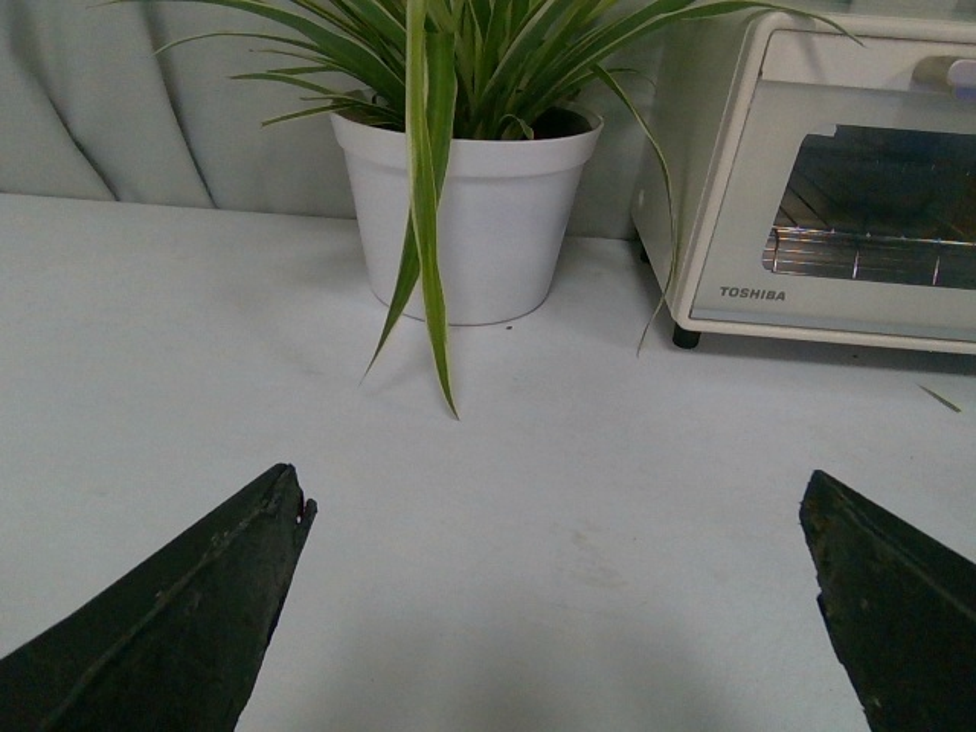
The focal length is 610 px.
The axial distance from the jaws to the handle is 23.3 cm.
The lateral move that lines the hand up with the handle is 20.3 cm right.
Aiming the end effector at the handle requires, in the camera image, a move up.
